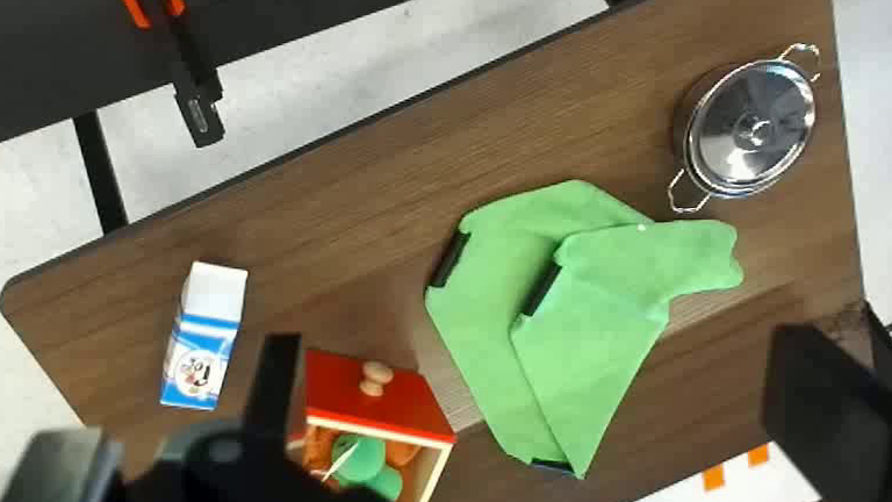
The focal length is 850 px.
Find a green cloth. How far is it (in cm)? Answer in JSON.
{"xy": [640, 264], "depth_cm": 66.8}
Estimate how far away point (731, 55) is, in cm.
61.2
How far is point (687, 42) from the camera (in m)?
0.602
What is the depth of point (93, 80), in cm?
50.0
